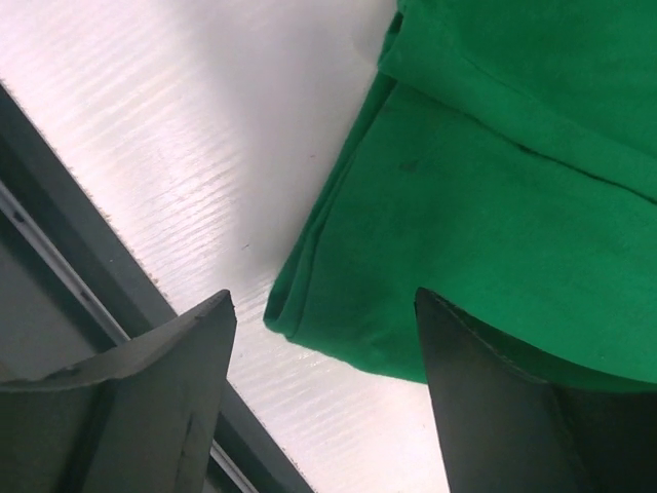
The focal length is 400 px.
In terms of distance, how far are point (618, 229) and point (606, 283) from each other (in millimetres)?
24

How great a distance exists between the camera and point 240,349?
0.175 m

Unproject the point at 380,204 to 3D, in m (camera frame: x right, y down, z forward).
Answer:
(0.020, -0.018, 0.153)

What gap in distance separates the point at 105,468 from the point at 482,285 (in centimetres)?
14.1

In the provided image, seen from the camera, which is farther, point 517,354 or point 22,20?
point 22,20

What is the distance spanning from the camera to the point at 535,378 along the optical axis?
0.070 meters

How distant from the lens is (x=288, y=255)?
16.1 centimetres

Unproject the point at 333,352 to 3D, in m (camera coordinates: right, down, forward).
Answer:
(0.002, 0.044, 0.174)

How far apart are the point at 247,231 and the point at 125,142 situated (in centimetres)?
5.3

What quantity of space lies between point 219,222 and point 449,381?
9.9 cm

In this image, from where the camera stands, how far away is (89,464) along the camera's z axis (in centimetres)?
6.3

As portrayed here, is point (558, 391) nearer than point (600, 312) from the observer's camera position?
Yes

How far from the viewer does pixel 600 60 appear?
0.136 m

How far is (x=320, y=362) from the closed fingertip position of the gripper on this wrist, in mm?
44

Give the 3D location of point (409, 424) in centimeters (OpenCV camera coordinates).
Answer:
(3.9, 8.5, 19.5)

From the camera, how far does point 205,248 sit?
15.7 centimetres

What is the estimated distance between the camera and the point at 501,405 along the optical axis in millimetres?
78

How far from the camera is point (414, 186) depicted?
0.151 m

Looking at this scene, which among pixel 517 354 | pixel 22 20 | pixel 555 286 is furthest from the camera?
pixel 555 286

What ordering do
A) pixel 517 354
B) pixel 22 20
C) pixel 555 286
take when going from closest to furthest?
pixel 517 354
pixel 22 20
pixel 555 286

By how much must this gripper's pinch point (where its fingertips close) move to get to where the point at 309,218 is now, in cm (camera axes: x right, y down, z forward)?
(-0.6, -3.1, 0.6)

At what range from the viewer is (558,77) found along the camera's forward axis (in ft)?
0.452

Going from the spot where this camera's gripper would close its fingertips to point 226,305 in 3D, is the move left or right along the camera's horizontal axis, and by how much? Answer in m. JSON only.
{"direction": "left", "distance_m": 0.034}

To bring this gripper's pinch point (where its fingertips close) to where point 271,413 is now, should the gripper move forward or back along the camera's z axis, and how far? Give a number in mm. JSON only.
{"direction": "forward", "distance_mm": 38}

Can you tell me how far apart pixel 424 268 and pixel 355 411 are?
3.12 inches

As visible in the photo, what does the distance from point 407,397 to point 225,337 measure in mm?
98
